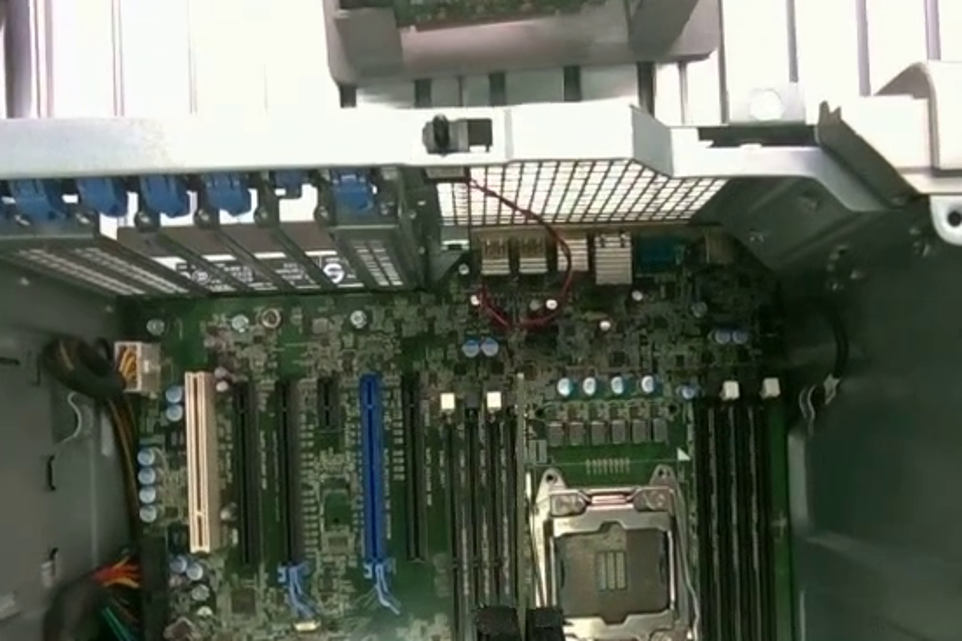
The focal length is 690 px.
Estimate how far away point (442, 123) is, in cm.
19.4
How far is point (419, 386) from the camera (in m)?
0.343
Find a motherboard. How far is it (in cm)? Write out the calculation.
Pixel: (376, 468)
Edges: (141, 514), (783, 459)
Size in the image = sqrt((783 - 141)^2 + (514 - 459)^2) = 644 px
Real size ≈ 31.8 cm
Distance = focal length * real size / size in the image = 690 * 31.8 / 644 = 34.1 cm
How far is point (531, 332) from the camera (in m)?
0.345
